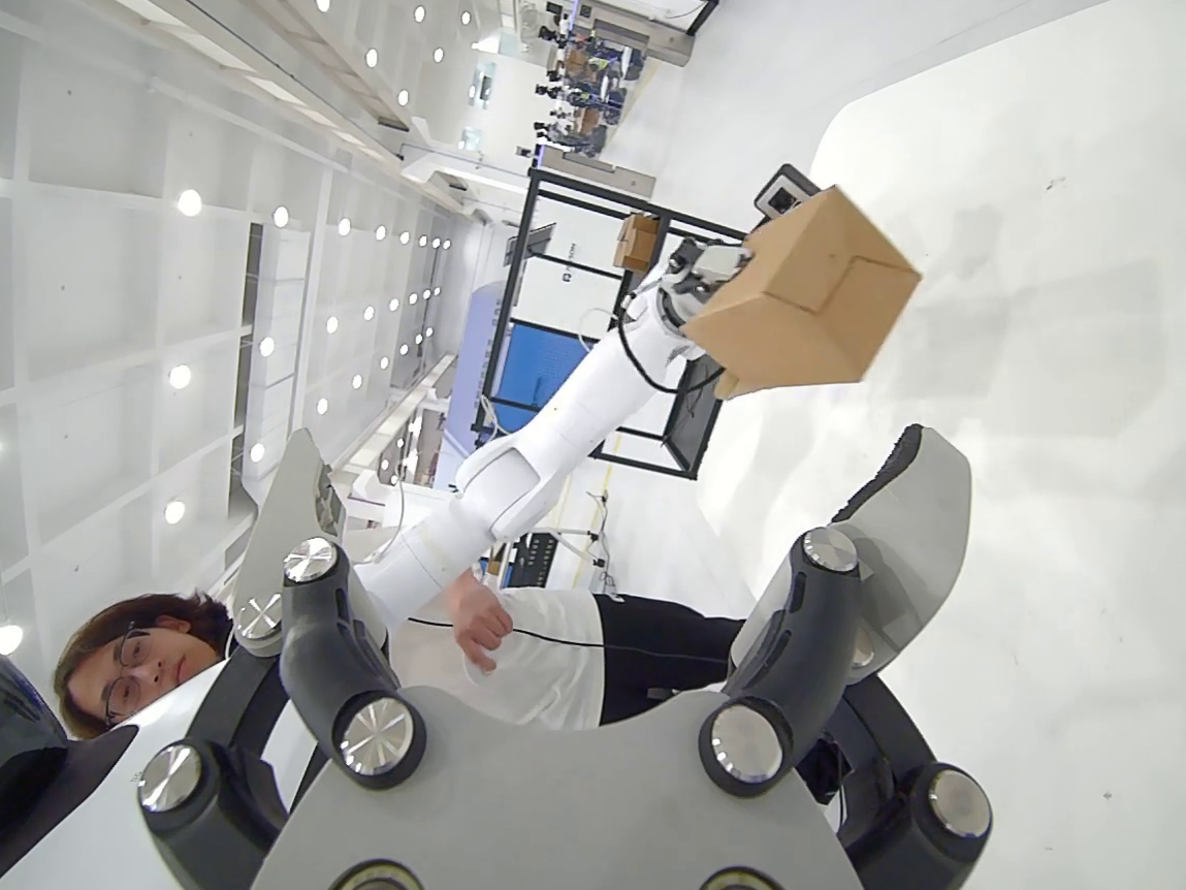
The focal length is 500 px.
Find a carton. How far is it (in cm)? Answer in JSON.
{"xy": [808, 294], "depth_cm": 26.5}
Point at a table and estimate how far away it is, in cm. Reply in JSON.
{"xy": [1086, 336], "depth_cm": 29.2}
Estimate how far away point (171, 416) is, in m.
3.73
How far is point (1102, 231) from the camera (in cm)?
29.1
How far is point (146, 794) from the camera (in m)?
0.07
